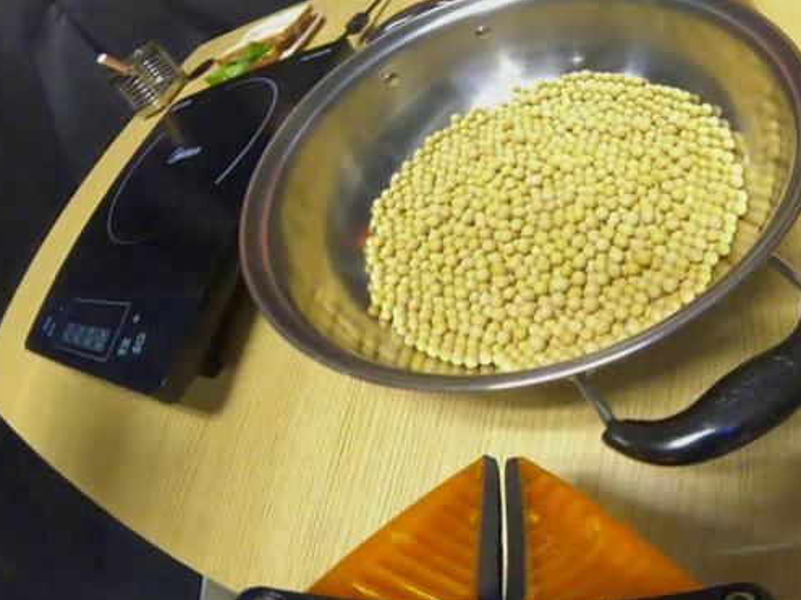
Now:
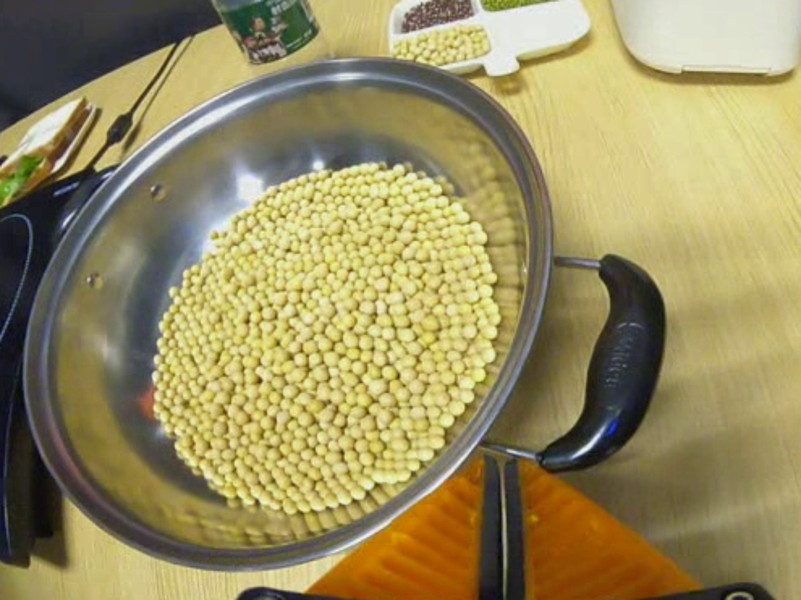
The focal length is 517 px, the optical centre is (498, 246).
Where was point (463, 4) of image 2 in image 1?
out of view
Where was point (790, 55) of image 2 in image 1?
out of view
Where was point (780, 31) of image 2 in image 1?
out of view
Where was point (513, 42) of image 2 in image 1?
out of view
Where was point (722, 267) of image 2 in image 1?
out of view
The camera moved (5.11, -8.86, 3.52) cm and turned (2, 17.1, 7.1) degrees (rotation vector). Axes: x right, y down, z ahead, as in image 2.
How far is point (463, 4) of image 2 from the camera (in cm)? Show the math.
Match in image 1: out of view, so can't triangulate
Estimated depth ~ 41.8 cm
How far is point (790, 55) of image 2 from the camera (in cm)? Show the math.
Match in image 1: out of view, so can't triangulate
Estimated depth ~ 28.6 cm
